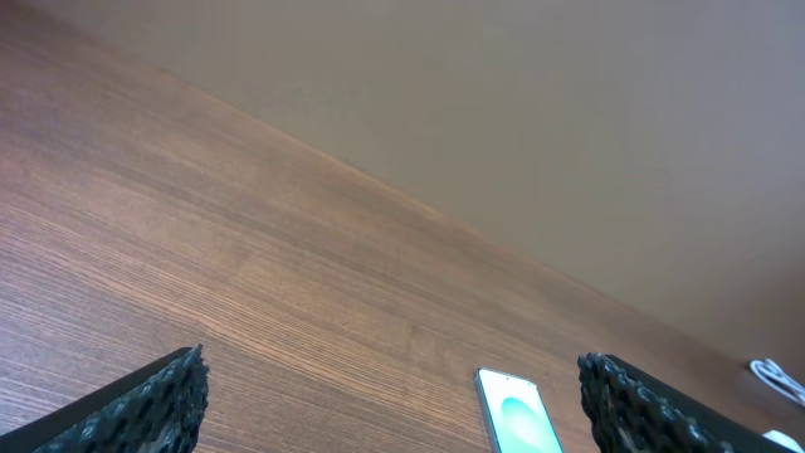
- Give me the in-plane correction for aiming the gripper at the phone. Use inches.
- 3.9 inches right and 9.0 inches down
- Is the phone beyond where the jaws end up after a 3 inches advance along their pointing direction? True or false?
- true
